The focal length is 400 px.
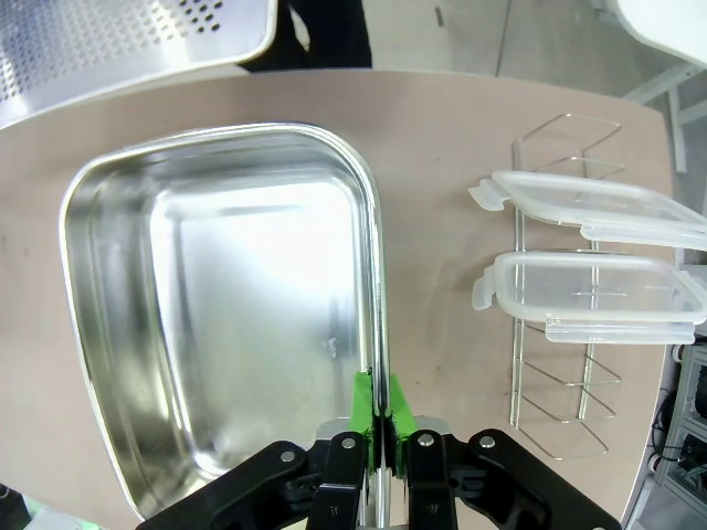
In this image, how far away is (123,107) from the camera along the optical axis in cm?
39.4

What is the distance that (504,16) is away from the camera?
120.2 centimetres

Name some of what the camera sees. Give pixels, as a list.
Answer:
- wire rack (565, 409)

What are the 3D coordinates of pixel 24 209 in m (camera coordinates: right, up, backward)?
(-0.443, 0.088, -0.406)

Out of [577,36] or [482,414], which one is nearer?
[482,414]

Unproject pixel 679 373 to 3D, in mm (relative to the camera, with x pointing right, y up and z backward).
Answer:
(1246, -378, -1128)

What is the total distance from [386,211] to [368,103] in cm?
11.4

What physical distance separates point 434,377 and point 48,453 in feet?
1.824

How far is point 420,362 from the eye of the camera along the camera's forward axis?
0.393 meters

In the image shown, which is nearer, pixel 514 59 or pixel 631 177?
pixel 631 177

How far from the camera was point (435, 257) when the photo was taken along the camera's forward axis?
1.269 ft

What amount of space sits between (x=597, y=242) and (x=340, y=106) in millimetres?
308

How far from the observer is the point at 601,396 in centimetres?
38.5

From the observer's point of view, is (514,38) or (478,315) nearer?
(478,315)

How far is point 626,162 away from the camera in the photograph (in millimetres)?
370

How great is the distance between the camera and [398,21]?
48.20 inches

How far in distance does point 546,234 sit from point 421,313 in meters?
0.154

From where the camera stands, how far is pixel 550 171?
37.6 cm
